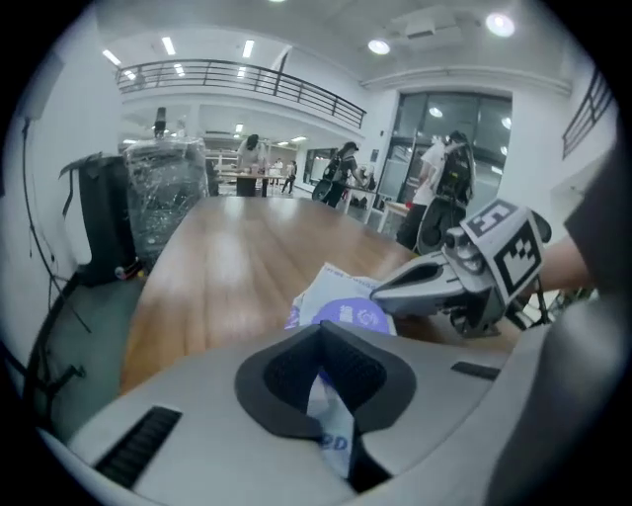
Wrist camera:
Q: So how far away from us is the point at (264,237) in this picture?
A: 0.309 m
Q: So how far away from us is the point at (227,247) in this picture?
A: 0.247 m
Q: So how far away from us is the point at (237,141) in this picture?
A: 3.971 m
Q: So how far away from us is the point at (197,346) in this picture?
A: 0.099 m
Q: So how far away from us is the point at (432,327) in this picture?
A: 0.173 m
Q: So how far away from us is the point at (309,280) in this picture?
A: 0.219 m
